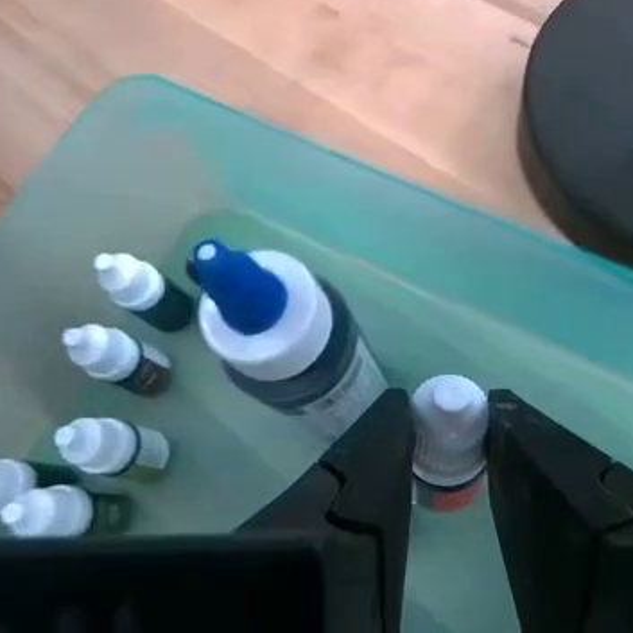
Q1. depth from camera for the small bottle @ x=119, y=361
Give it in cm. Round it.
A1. 20cm

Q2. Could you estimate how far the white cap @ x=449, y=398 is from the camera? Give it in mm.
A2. 98mm

